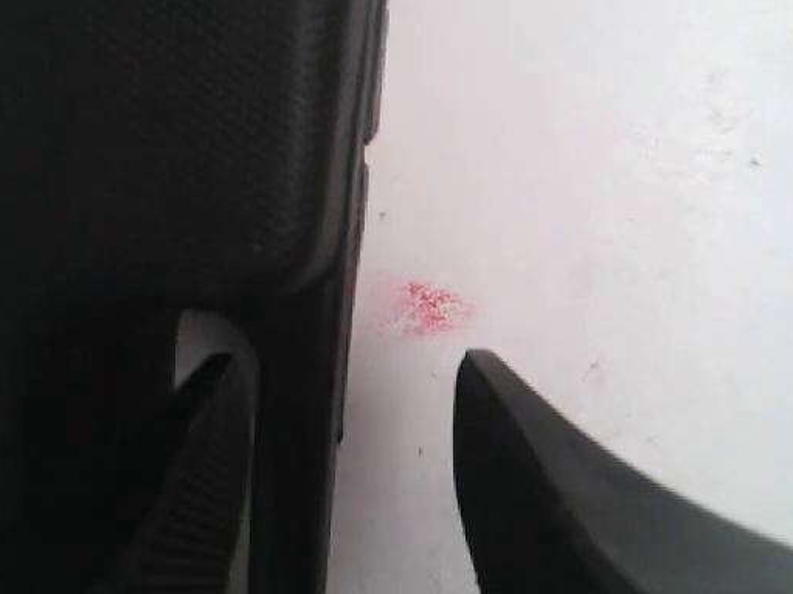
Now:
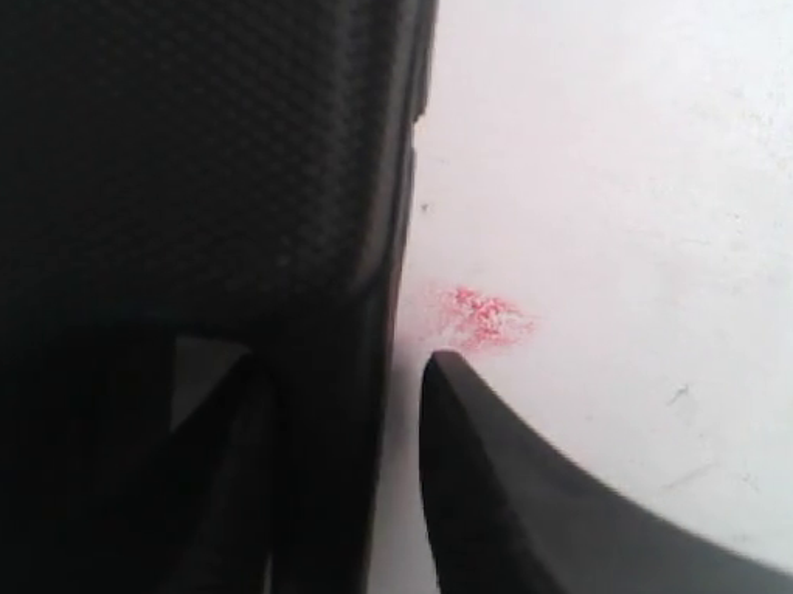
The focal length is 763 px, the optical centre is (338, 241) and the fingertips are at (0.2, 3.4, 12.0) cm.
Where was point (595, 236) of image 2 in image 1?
[520, 238]
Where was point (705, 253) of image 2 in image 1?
[609, 251]
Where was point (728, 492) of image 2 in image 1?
[635, 451]
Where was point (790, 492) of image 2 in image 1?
[687, 451]
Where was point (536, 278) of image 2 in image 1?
[474, 273]
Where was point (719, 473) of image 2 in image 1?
[627, 435]
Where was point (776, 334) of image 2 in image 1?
[668, 318]
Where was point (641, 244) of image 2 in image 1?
[558, 244]
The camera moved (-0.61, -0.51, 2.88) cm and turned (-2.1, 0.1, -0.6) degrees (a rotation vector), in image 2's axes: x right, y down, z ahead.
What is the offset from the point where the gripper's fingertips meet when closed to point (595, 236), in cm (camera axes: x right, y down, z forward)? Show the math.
Match in image 1: (520, 238)
Lens distortion: small
Corrected for the turn = (520, 238) rotated by (2.1, -0.1, 0.6) degrees = (519, 212)
Parallax in x = 519 − 595 = -76 px
Pixels from centre = 519 − 338 = 181 px
Depth = (focal length × move right − pixels from centre × move ahead) / parallax = (763 × (-0.61) − 181 × 2.88) / (-76) = (-465.43 − 521.28) / (-76) = -986.71 / (-76) = 13.0 cm
Right of the camera = (x − centre x) × depth / focal length = (595 − 338) × 13.0 / 763 = 4.4 cm
Down from the camera = (y − centre y) × depth / focal length = (236 − 241) × 13.0 / 763 = -0.1 cm
From the fingertips = (right, down, depth) − fingertips = (4.4, -0.1, 13.0) − (0.2, 3.4, 12.0) = (4.2, -3.5, 1.0) cm
Between the fingers? no
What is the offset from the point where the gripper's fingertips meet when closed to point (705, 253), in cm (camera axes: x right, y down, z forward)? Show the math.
Match in image 1: (609, 251)
Lens distortion: small
Corrected for the turn = (609, 251) rotated by (2.1, -0.1, 0.6) degrees = (608, 226)
Parallax in x = 608 − 705 = -97 px
Pixels from centre = 608 − 338 = 270 px
Depth = (focal length × move right − pixels from centre × move ahead) / parallax = (763 × (-0.61) − 270 × 2.88) / (-97) = (-465.43 − 777.6) / (-97) = -1243.03 / (-97) = 12.8 cm
Right of the camera = (x − centre x) × depth / focal length = (705 − 338) × 12.8 / 763 = 6.2 cm
Down from the camera = (y − centre y) × depth / focal length = (253 − 241) × 12.8 / 763 = 0.2 cm
From the fingertips = (right, down, depth) − fingertips = (6.2, 0.2, 12.8) − (0.2, 3.4, 12.0) = (6.0, -3.2, 0.8) cm
Between the fingers? no
